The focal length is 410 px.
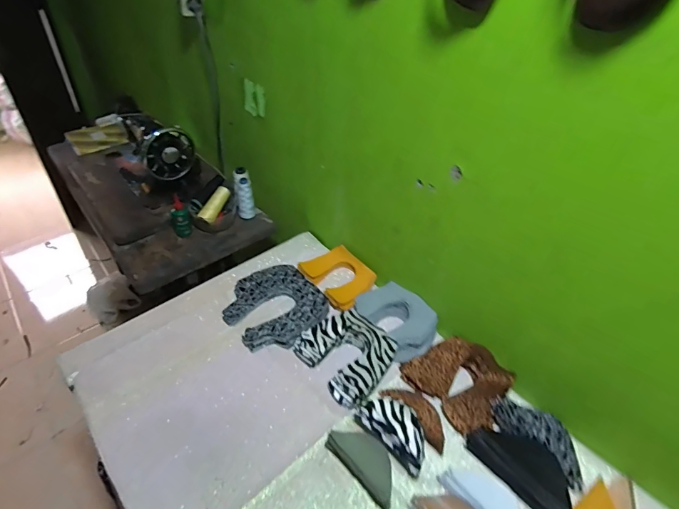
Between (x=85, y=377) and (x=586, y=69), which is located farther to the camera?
(x=85, y=377)

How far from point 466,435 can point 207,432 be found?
0.41 metres

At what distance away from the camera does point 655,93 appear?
0.45m

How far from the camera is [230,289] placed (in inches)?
34.58

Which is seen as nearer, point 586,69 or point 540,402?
point 586,69

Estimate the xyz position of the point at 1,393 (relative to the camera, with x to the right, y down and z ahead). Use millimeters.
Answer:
(-1236, 507, 1389)

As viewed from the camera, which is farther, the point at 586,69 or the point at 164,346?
the point at 164,346

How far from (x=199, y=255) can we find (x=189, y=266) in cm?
3.6

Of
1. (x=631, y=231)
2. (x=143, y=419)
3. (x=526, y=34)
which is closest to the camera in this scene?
(x=526, y=34)

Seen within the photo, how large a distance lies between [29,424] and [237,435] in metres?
1.16

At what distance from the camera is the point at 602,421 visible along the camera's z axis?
0.66m

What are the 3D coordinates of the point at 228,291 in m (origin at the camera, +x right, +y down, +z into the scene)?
(-0.245, 0.080, 0.875)

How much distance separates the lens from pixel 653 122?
18.48 inches

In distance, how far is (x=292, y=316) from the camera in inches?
32.14

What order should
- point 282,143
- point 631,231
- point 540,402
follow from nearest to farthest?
point 631,231 → point 540,402 → point 282,143

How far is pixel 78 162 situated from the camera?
125.9 centimetres

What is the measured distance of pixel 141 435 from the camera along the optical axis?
637 mm

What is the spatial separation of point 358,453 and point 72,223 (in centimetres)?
221.9

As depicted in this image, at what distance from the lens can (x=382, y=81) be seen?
2.281ft

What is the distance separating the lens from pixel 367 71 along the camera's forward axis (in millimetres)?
715

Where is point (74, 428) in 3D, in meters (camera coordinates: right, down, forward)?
(-0.901, 0.589, 1.317)

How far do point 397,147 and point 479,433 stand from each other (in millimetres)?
485

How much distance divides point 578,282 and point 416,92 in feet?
1.20
